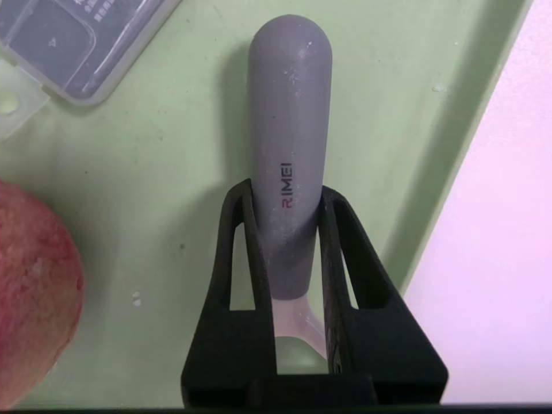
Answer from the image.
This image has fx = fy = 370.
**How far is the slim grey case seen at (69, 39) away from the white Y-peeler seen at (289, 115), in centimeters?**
6.8

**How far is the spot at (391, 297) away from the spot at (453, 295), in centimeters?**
8.5

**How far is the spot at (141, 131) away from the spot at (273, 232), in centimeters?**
5.8

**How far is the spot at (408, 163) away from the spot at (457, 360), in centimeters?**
10.2

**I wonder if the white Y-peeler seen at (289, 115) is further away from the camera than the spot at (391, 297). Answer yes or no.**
Yes

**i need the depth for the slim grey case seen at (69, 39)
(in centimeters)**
10.5

